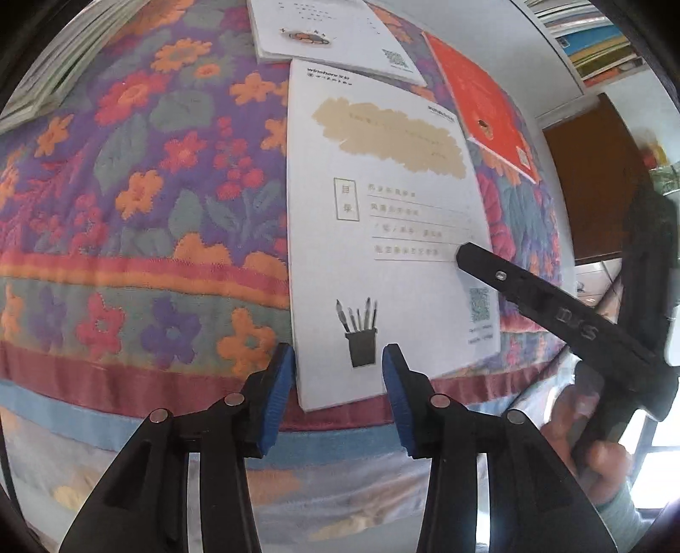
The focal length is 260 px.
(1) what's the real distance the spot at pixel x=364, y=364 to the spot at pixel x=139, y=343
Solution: Around 11.8 centimeters, point to point.
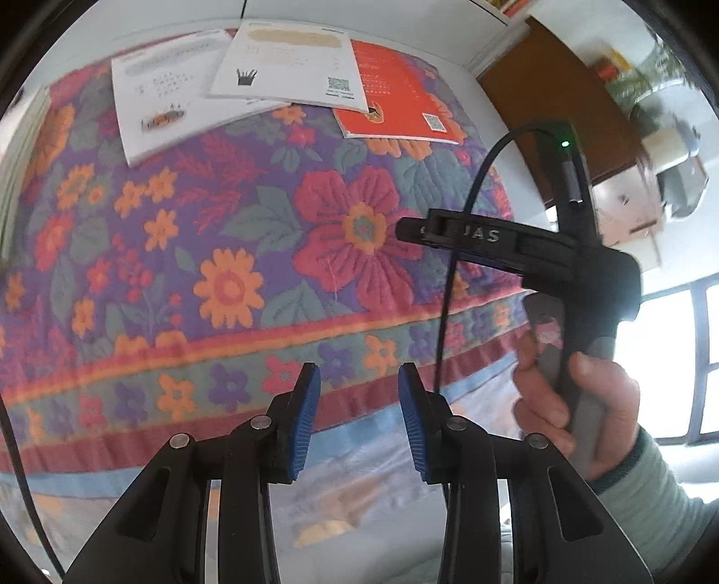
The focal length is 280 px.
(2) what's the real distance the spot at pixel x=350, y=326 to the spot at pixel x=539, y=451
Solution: Around 14.7 centimeters, point to point.
